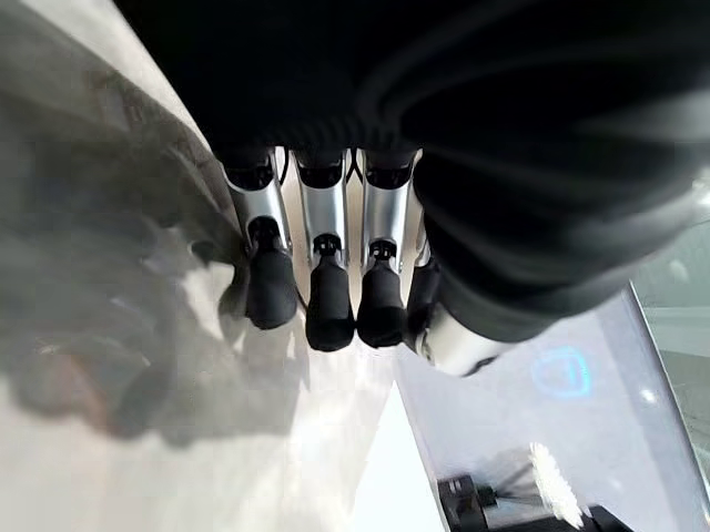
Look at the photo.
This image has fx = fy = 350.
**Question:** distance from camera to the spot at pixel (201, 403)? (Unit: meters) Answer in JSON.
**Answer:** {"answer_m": 0.10}

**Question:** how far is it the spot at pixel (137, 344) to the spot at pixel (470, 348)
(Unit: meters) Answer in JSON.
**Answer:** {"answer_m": 0.09}

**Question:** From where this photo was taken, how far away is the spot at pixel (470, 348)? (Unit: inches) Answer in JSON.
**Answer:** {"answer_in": 4}

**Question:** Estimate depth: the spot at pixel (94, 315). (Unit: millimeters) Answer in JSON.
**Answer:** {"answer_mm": 78}

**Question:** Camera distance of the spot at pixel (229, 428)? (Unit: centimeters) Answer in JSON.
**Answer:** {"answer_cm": 11}

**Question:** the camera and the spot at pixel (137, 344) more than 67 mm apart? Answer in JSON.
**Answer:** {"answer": true}

